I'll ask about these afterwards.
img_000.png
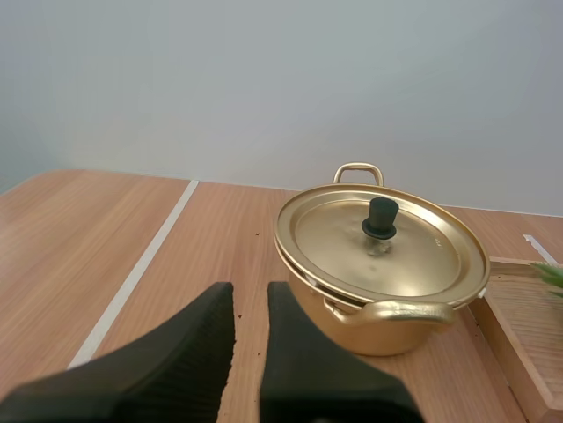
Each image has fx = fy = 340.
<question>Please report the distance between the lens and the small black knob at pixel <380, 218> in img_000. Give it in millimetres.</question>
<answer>266 millimeters from the camera.</answer>
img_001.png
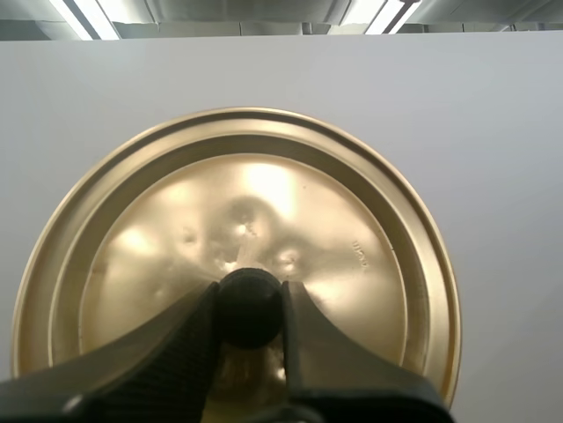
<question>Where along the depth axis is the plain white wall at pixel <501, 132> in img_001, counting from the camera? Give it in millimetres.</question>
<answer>About 452 millimeters.</answer>
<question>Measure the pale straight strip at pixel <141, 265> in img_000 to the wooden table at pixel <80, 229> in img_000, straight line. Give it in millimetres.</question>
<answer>Approximately 102 millimeters.</answer>
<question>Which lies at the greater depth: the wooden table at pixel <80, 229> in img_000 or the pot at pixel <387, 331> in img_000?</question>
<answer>The farther one is the wooden table.</answer>
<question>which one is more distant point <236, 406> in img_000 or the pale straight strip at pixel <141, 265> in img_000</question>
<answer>It would be the pale straight strip at pixel <141, 265> in img_000.</answer>
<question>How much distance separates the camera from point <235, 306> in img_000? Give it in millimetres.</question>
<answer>Roughly 298 millimeters.</answer>
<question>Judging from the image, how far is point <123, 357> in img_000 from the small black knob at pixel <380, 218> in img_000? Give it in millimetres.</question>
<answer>Approximately 226 millimeters.</answer>
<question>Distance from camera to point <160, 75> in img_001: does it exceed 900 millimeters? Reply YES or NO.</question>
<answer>NO.</answer>
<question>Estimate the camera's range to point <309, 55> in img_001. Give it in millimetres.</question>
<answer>I'd say 418 millimeters.</answer>
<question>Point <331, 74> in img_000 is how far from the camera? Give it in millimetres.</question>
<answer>Around 403 millimeters.</answer>
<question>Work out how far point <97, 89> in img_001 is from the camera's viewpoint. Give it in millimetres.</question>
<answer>About 392 millimeters from the camera.</answer>
